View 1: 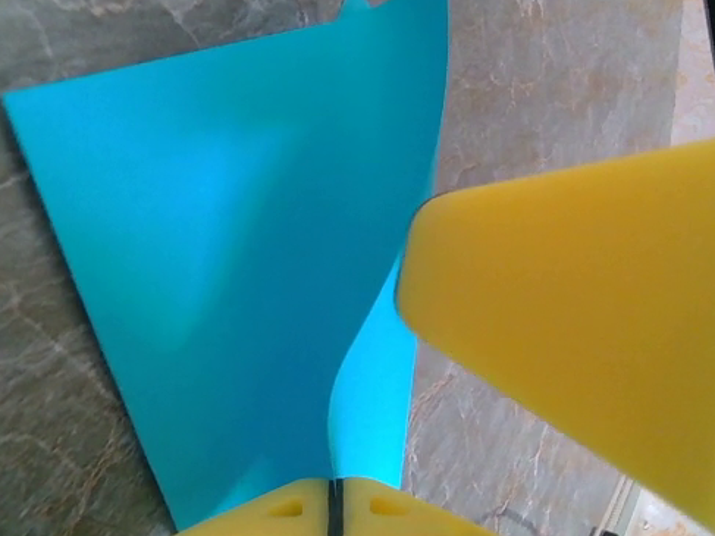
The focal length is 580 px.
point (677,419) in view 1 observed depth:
4.7 centimeters
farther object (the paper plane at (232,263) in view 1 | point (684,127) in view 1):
point (684,127) in view 1
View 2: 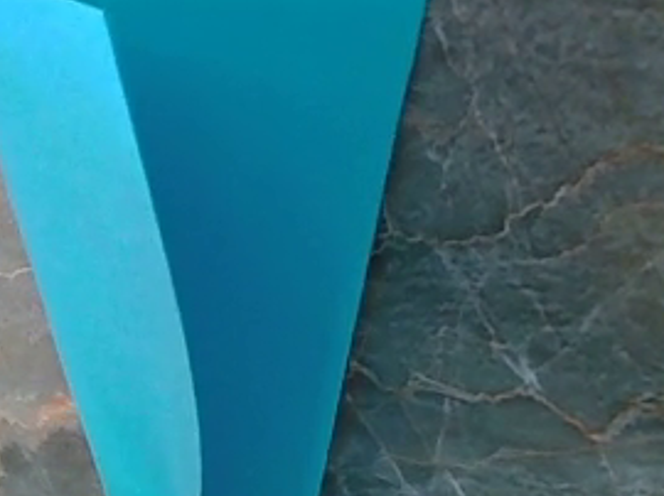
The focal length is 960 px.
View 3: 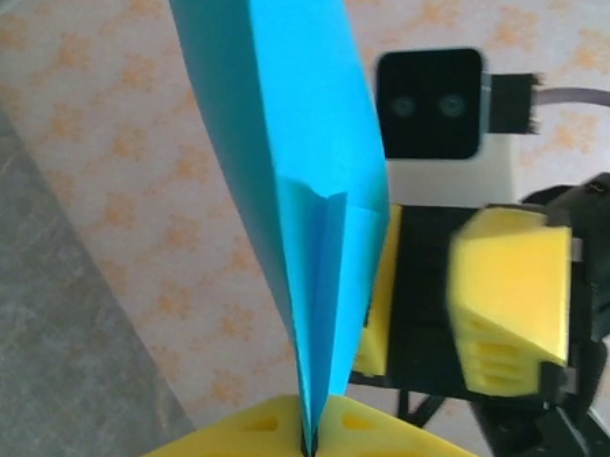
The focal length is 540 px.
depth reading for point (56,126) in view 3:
73.4 centimeters
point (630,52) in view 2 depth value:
8.9 centimeters
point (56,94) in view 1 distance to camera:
7.0 centimeters
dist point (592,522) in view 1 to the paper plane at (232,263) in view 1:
40.4 centimeters
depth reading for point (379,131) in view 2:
10.7 centimeters
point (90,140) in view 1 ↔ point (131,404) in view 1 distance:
3.8 centimeters
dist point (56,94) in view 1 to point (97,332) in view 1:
3.1 centimeters
